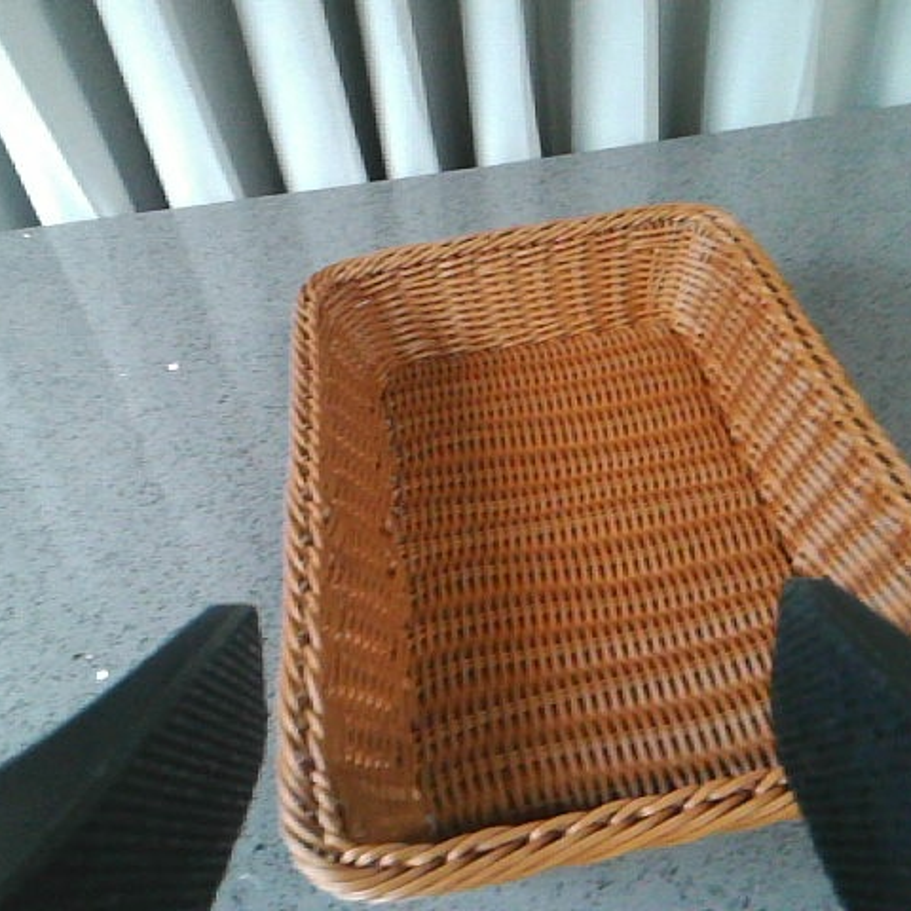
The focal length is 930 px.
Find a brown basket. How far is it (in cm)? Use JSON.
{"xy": [576, 435], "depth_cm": 47.1}
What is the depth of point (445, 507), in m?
0.439
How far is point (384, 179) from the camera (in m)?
0.736
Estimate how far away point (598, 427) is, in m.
0.473
